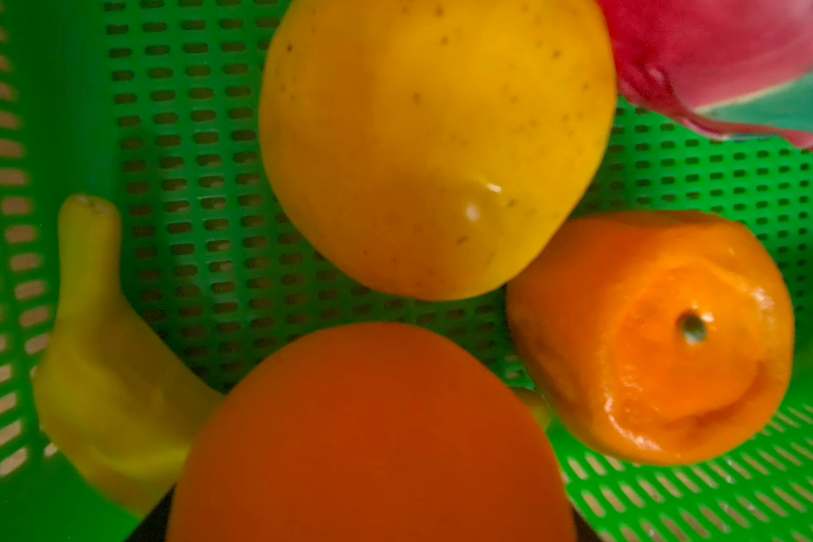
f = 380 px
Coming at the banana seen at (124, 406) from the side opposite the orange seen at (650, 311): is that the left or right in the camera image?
left
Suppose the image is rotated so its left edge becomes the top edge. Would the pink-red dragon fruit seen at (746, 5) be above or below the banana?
below
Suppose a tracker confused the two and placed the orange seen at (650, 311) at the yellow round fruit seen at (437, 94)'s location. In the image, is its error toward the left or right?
left
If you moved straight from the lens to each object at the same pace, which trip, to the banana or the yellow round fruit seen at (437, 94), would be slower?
the banana
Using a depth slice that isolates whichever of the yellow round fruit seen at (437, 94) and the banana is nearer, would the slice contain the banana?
no
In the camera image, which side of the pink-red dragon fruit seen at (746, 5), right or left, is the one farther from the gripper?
right
